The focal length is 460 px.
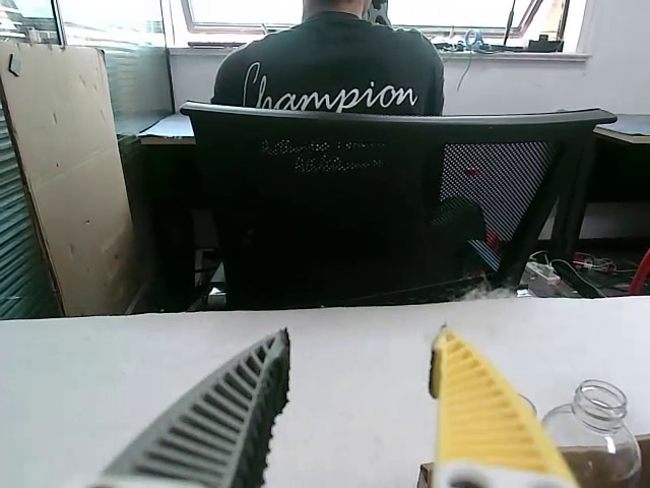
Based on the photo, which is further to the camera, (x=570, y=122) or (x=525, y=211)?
(x=525, y=211)

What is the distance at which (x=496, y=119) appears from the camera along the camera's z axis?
462 millimetres

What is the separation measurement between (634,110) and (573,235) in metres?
0.638

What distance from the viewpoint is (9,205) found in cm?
81.7

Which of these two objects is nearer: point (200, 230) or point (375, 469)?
point (375, 469)

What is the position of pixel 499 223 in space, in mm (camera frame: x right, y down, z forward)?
(234, -29, 620)

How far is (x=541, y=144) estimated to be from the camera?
1.697ft

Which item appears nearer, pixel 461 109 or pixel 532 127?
pixel 532 127

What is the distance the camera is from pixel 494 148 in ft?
1.682

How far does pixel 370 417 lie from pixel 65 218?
0.879 meters

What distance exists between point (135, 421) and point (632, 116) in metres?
2.374

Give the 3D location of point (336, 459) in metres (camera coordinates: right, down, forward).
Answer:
(0.007, 0.138, 0.296)

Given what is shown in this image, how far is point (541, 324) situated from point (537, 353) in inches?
1.94

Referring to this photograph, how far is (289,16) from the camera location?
199.6 cm

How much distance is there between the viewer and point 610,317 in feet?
1.480

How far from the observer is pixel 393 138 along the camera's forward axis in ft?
1.557

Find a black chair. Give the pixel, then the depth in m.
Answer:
(386, 194), 0.549 m

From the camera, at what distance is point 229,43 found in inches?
78.43

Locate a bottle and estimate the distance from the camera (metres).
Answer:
(598, 428), 0.194 metres
